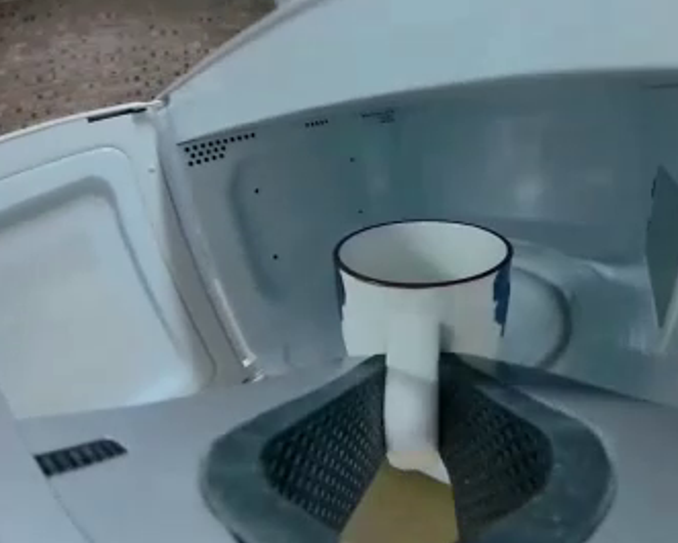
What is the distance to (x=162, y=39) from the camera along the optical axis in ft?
7.074

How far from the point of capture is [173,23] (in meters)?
2.146

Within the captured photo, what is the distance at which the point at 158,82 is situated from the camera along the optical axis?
7.496 ft

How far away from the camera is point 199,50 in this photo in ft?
7.818
